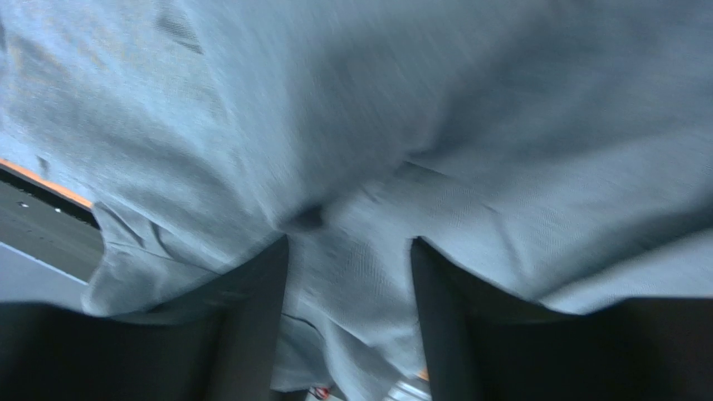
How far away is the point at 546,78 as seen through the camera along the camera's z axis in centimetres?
12.0

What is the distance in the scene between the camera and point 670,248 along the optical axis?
133 mm

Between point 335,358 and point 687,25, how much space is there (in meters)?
0.216

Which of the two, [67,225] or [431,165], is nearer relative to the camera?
[431,165]

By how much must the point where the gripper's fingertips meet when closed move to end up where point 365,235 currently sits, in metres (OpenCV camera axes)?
(0.008, 0.003, 0.052)

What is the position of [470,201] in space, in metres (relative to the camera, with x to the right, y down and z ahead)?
(0.055, 0.001, 0.165)

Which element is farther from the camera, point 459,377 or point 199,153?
point 199,153

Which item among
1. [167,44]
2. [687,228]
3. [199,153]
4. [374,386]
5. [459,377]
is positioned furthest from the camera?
[374,386]

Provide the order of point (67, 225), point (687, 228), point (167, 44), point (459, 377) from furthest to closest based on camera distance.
point (67, 225) → point (167, 44) → point (687, 228) → point (459, 377)

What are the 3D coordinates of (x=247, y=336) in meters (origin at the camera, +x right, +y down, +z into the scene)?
(-0.027, 0.035, 0.091)

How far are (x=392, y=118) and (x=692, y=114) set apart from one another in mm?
96

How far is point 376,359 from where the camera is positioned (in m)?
0.224

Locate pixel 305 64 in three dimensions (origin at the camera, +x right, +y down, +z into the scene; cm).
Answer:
(-1.7, -5.0, 13.3)

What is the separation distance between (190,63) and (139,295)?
15.5cm

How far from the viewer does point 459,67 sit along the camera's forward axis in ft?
0.406

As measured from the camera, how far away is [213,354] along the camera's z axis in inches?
2.75

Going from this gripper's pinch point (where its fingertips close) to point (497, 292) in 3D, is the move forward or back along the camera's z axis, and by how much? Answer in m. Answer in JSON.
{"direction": "back", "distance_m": 0.063}

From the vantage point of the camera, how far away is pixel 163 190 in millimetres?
200

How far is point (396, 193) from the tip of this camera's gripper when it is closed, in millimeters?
38

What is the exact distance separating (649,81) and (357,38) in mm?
95

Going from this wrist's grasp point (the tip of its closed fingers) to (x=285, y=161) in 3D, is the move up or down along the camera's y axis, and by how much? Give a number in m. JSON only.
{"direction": "up", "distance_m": 0.033}

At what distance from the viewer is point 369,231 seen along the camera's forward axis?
0.198 m

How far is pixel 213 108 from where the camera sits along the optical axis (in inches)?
6.93

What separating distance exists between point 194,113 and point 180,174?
0.125 ft

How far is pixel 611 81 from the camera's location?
0.115m

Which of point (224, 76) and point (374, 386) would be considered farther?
point (374, 386)

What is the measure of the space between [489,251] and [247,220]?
0.432ft
